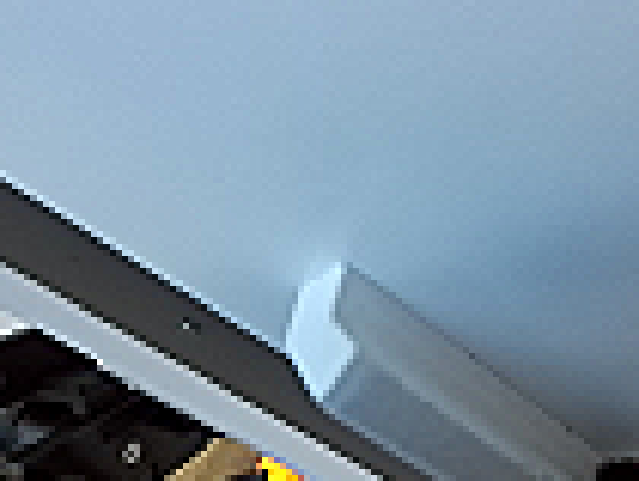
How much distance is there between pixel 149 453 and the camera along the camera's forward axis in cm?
27.7

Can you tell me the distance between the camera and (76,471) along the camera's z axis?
0.256m

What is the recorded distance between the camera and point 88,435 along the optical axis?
0.262 meters

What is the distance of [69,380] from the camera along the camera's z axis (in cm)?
28.7

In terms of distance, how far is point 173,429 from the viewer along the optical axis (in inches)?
11.15
